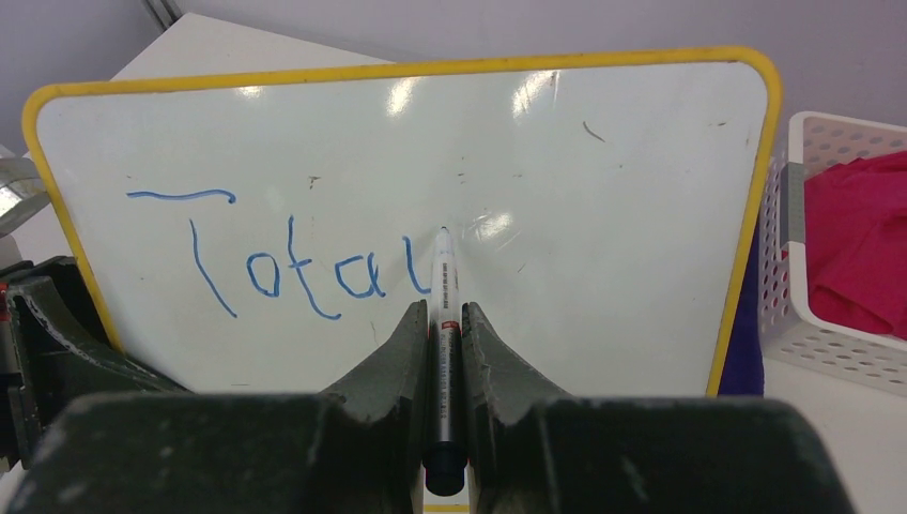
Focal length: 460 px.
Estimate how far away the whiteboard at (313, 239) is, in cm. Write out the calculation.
Actual size ≈ 34.6 cm
Opposite edges: (74, 250), (755, 219)
Size in the image = √((755 - 74)² + (250 - 219)²) = 682 px
Depth = focal length · actual size / size in the image = 460 · 34.6 / 682 = 23.3 cm
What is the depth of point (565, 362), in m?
0.264
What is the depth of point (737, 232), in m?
0.227
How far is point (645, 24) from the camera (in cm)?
43.7
